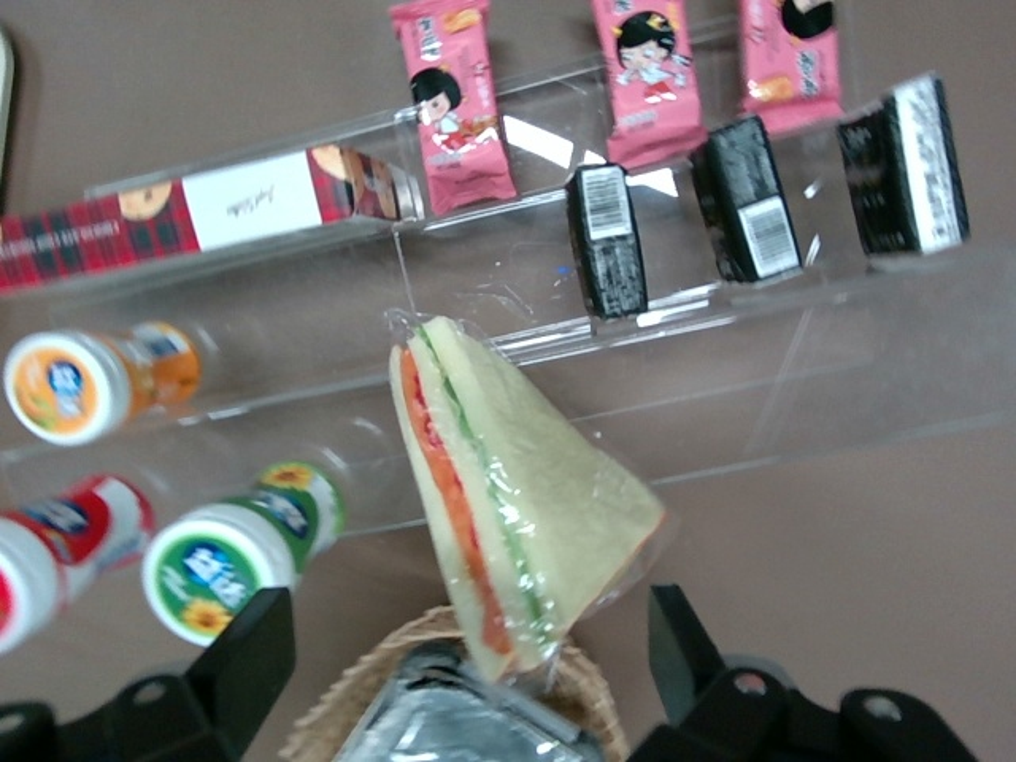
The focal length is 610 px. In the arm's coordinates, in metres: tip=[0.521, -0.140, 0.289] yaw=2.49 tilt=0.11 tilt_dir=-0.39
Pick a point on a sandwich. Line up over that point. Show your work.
Sandwich: at (537, 519)
Spot straight below the gripper: (511, 492)
Offset right in the picture: about 0.010 m
Offset up in the picture: about -0.008 m
Picture right, in the arm's axes = (cos(yaw), sin(yaw)) = (cos(2.49), sin(2.49)) = (-0.795, 0.606)
Picture up, in the arm's axes = (-sin(yaw), cos(yaw)) = (-0.606, -0.795)
Move = offset right * picture right + offset up * picture up = 0.010 * (-0.795, 0.606) + (-0.008) * (-0.606, -0.795) = (-0.003, 0.012) m
New position = tip + move = (0.521, -0.140) + (-0.003, 0.012) = (0.518, -0.128) m
Distance to move = sqrt((-0.003)^2 + 0.012^2) = 0.012 m
Lined up before the move (within 0.02 m)? 0.012 < 0.02, so yes
